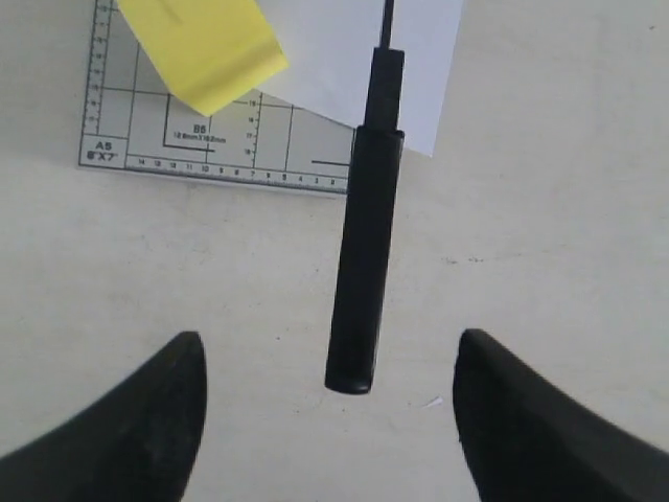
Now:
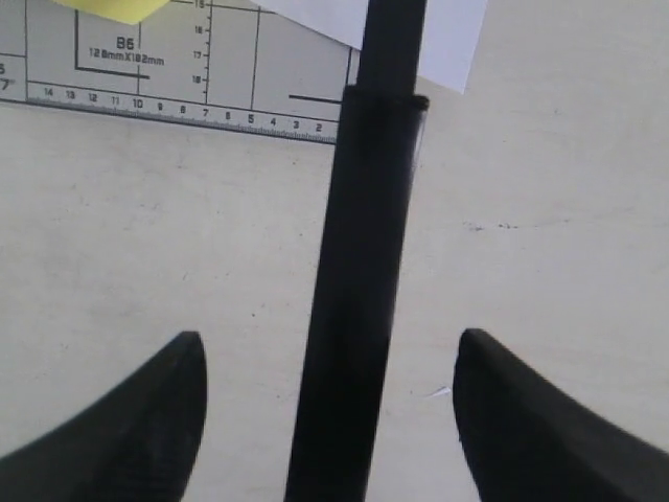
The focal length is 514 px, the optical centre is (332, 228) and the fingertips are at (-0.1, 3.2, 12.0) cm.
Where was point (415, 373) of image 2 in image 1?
[412, 386]
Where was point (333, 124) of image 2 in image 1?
[343, 180]
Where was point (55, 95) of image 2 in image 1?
[146, 164]
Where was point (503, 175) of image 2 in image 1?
[468, 220]
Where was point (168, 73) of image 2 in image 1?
[228, 148]
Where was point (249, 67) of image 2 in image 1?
[284, 143]
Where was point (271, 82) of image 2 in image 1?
[299, 152]
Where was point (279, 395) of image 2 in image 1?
[299, 410]
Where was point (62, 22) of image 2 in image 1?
[156, 116]
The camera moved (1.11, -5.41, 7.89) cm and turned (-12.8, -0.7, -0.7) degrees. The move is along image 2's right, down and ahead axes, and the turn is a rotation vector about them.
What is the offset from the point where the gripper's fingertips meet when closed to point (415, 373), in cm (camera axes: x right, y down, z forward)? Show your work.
Match in image 1: (412, 386)
Lens distortion: small
With the camera's turn undone = (412, 386) rotated by (12.8, 0.7, 0.7) degrees = (414, 268)
Disparity in y = 268 - 373 = -105 px
Pixels from centre = 268 - 228 = 40 px
Depth = (focal length × move down - pixels from centre × move ahead) / disparity = (514 × (-5.41) - 40 × 7.89) / (-105) = (-2780.74 - 315.6) / (-105) = -3096.34 / (-105) = 29.5 cm
Right of the camera = (x - centre x) × depth / focal length = (415 - 332) × 29.5 / 514 = 4.8 cm
Down from the camera = (y - centre y) × depth / focal length = (373 - 228) × 29.5 / 514 = 8.3 cm
From the fingertips = (right, down, depth) - fingertips = (4.8, 8.3, 29.5) - (-0.1, 3.2, 12.0) = (4.9, 5.1, 17.5) cm
Between the fingers? no
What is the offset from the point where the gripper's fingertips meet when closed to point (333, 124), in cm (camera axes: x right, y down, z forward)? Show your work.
Match in image 1: (343, 180)
Lens distortion: small
With the camera's turn undone = (343, 180) rotated by (12.8, 0.7, 0.7) degrees = (351, 60)
Disparity in y = 60 - 124 = -64 px
Pixels from centre = 60 - 228 = -168 px
Depth = (focal length × move down - pixels from centre × move ahead) / disparity = (514 × (-5.41) - (-168) × 7.89) / (-64) = (-2780.74 - (-1325.52)) / (-64) = -1455.22 / (-64) = 22.7 cm
Right of the camera = (x - centre x) × depth / focal length = (333 - 332) × 22.7 / 514 = 0.0 cm
Down from the camera = (y - centre y) × depth / focal length = (124 - 228) × 22.7 / 514 = -4.6 cm
From the fingertips = (right, down, depth) - fingertips = (0.0, -4.6, 22.7) - (-0.1, 3.2, 12.0) = (0.1, -7.8, 10.7) cm
Between the fingers? no
